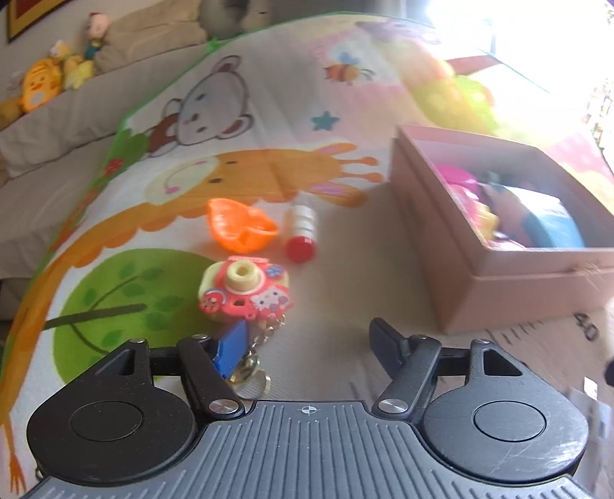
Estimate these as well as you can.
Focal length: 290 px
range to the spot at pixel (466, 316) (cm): 14.9
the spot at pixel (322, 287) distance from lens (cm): 19.6
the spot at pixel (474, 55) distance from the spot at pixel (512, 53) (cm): 244.8
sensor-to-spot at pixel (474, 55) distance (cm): 38.3
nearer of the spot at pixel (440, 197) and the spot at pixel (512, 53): spot at pixel (440, 197)
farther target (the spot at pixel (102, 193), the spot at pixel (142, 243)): spot at pixel (102, 193)
